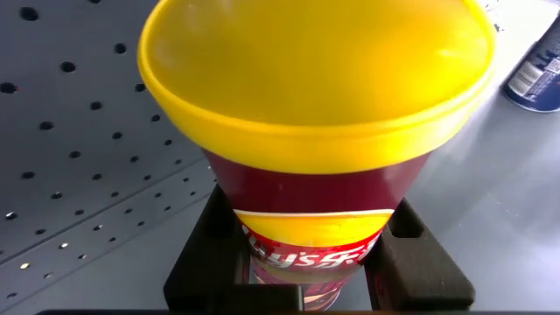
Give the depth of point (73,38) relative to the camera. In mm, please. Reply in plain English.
Depth: 149 millimetres.
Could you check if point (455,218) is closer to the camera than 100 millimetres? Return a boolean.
false
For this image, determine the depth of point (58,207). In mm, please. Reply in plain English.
200 millimetres, roughly.
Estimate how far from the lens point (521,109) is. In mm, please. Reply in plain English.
Depth: 339 millimetres.
